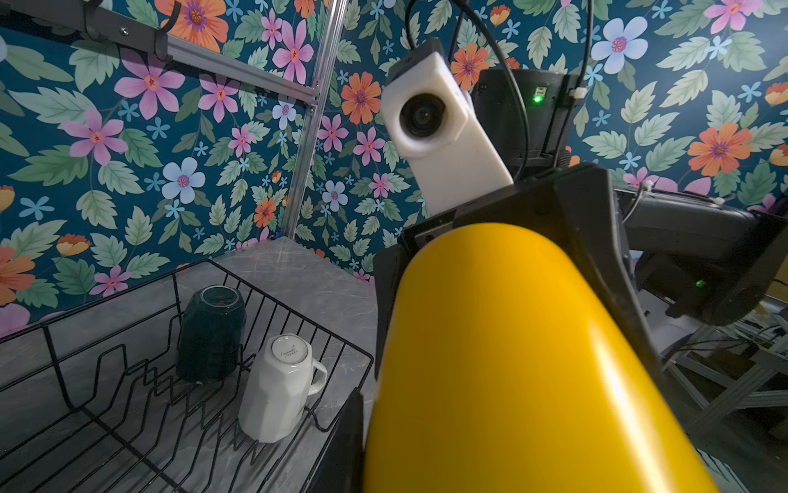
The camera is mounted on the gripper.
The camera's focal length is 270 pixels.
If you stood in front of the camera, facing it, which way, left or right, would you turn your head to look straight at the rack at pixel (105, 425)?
right
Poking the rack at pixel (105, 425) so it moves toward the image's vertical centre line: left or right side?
left
